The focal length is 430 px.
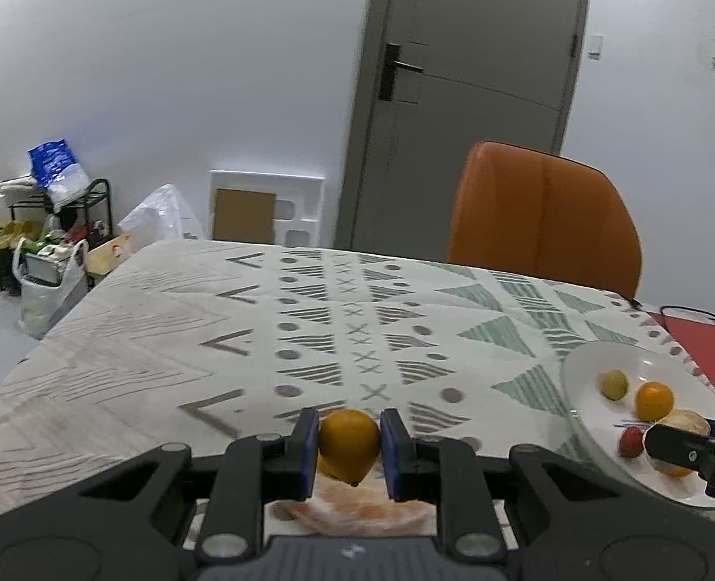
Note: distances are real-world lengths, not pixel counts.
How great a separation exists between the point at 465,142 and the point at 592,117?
1.742 feet

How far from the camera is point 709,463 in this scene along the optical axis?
0.14m

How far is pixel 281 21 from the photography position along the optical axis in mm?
1371

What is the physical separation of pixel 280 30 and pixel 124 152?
2.616 feet

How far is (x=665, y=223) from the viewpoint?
3.375 feet

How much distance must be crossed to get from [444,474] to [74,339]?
342mm

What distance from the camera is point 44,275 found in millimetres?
1303

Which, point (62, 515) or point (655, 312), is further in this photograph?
point (655, 312)

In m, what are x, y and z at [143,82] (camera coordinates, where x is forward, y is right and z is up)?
(1.424, -0.838, 0.837)

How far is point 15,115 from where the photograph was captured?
4.535ft

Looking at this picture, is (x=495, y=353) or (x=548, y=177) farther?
(x=548, y=177)

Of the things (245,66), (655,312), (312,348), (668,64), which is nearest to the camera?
(312,348)

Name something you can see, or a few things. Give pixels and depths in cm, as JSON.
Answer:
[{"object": "patterned tablecloth", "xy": [239, 335], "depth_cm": 35.2}, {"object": "small orange fruit", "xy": [349, 442], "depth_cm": 12.5}]

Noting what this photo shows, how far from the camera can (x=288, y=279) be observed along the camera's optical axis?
1.504 ft

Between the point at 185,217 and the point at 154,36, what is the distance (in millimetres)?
757

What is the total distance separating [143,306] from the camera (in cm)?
37.3

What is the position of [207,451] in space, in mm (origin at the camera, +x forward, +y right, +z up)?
(240, -92, -97)

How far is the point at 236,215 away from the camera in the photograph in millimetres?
1642
